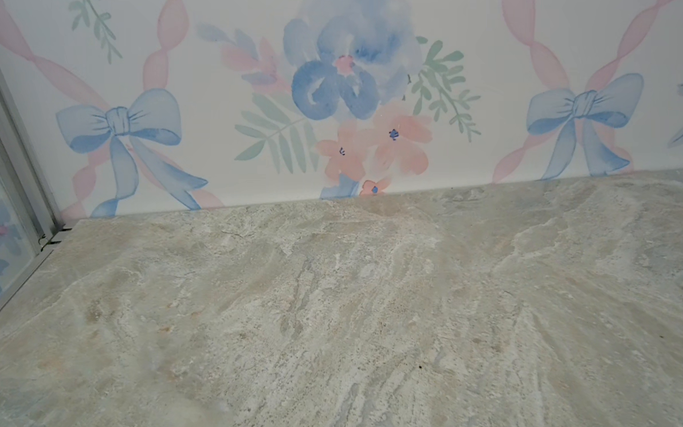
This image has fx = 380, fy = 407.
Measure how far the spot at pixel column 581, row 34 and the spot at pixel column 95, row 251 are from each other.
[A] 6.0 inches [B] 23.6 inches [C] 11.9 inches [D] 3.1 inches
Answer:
B
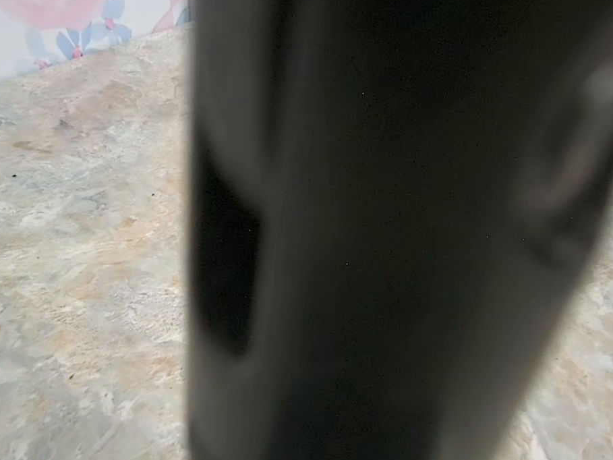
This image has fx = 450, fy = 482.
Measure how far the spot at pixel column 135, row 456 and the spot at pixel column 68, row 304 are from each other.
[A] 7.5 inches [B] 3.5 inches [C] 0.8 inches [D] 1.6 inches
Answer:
B
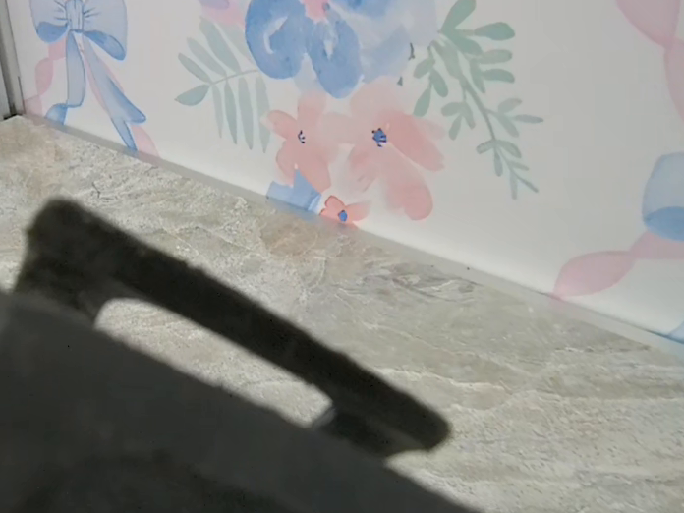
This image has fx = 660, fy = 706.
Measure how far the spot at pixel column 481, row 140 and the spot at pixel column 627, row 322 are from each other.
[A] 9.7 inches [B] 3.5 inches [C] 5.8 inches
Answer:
C
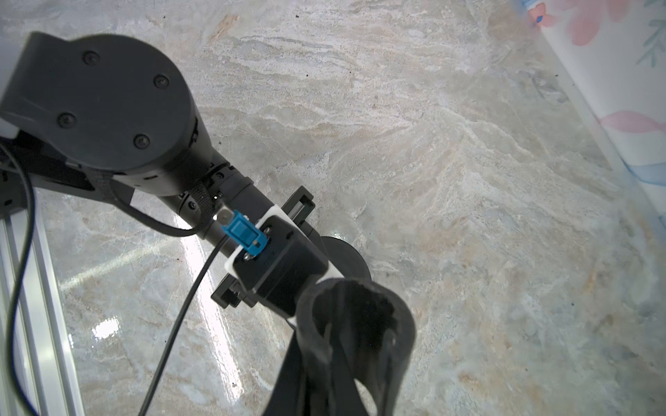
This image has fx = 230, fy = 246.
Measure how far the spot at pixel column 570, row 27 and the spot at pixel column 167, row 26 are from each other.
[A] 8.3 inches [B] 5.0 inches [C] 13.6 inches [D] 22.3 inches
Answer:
D
